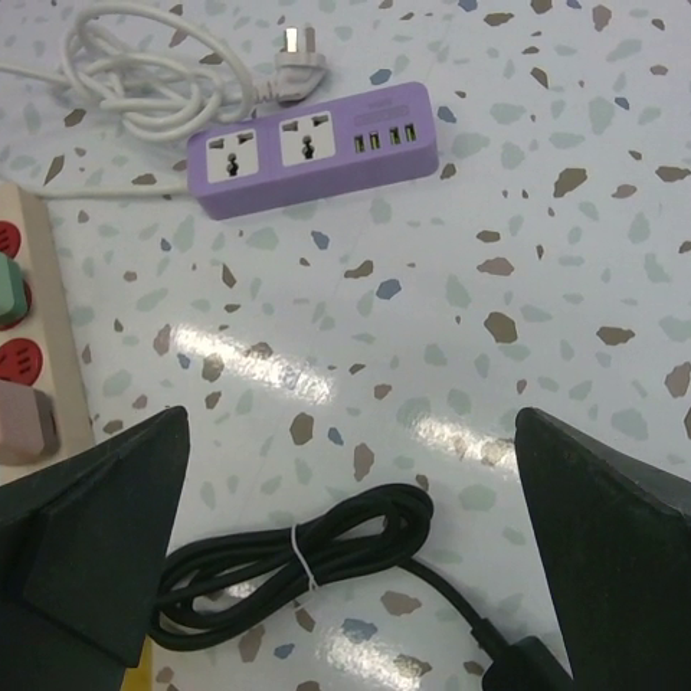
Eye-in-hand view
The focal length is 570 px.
Trimming a strip off just one side edge, which side, left or right, would you crop to cut out the purple power strip at (x=297, y=154) but keep the beige power strip at (x=6, y=202)?
right
From the camera's view, if a tape measure were pulled out from the beige power strip at (x=6, y=202) to reach the gripper, which way would it extend, left or right?
right
